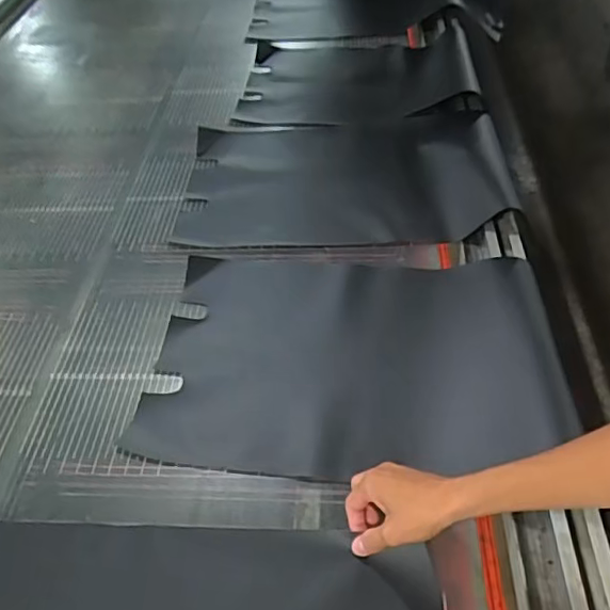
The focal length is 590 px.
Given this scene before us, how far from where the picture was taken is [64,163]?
44.10 inches

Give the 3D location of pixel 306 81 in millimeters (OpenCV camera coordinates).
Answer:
(3, -481, 1277)

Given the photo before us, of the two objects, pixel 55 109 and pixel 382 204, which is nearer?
pixel 382 204

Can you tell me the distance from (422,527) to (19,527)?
0.437 meters

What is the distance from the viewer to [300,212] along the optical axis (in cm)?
102.0

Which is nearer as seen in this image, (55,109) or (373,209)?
(373,209)

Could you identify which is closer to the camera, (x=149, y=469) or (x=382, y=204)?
(x=149, y=469)

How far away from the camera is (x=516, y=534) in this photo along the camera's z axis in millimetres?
612

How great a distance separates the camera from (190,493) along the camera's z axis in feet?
2.182

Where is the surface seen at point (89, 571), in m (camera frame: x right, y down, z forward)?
(-0.217, 0.268, 0.598)

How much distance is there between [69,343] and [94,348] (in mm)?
38

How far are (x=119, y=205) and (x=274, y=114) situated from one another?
38.1 centimetres

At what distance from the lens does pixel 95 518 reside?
656 mm

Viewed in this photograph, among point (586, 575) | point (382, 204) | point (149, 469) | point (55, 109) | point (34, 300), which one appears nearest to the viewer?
point (586, 575)

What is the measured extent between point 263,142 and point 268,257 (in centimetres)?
33.8

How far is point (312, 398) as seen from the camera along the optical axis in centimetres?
71.1

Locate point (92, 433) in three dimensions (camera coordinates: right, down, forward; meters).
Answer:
(-0.262, 0.158, 0.731)

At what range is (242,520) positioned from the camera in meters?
0.647

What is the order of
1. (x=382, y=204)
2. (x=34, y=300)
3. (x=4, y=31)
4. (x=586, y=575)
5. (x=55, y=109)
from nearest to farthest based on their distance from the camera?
(x=586, y=575) → (x=34, y=300) → (x=382, y=204) → (x=55, y=109) → (x=4, y=31)

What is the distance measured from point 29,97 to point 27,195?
0.420 meters

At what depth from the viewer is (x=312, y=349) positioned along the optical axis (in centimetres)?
75.4

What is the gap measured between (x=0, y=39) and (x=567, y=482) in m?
1.704

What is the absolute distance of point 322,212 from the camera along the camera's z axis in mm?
1021
